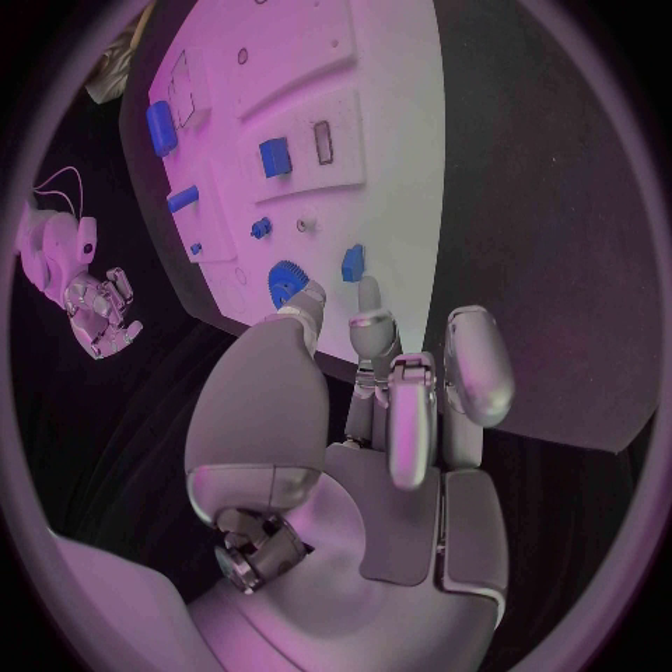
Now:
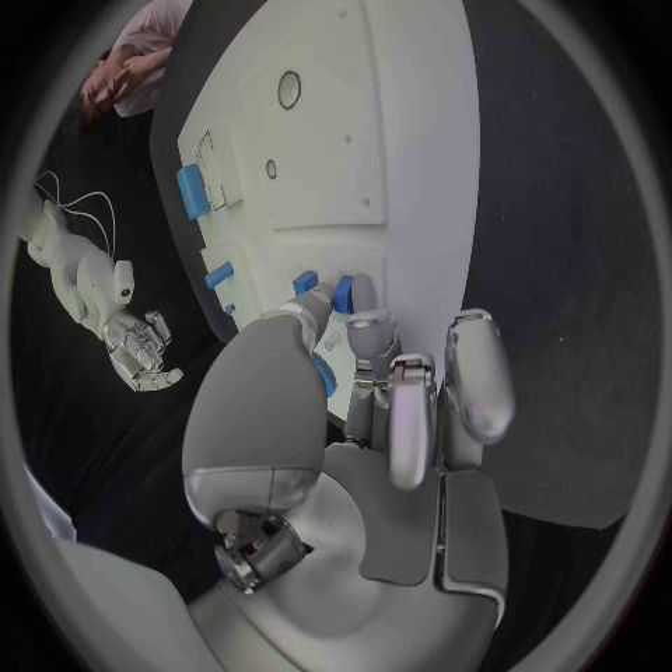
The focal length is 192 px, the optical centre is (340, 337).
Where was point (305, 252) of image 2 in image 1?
[275, 124]
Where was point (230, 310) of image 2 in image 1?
[195, 250]
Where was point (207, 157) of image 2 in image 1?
[179, 81]
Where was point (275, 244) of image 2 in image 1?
[242, 136]
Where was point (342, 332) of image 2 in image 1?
[320, 213]
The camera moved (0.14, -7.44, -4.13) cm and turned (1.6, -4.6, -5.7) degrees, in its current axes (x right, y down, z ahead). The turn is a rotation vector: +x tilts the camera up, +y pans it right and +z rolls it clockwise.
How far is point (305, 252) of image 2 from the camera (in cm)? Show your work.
Same point in image 1: (275, 124)
Lens distortion: too large to triangulate
Depth ≈ 15.6 cm
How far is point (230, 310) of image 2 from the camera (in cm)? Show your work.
Same point in image 1: (195, 250)
Lens distortion: too large to triangulate
Depth ≈ 27.7 cm
